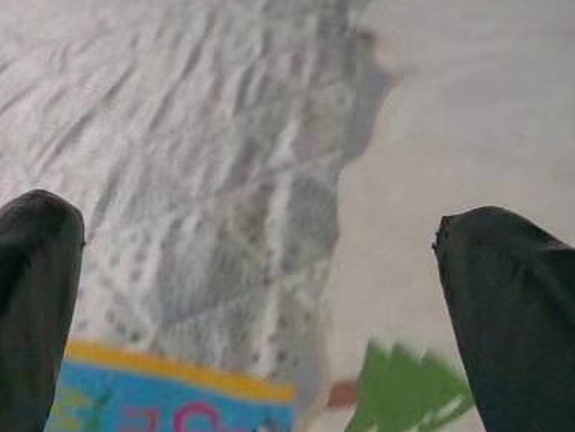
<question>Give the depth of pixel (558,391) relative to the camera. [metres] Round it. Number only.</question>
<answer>0.07</answer>
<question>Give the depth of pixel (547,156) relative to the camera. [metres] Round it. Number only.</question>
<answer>0.27</answer>
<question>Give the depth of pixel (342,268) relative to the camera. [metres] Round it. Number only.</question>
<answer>0.29</answer>
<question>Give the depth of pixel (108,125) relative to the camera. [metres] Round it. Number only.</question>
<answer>0.58</answer>
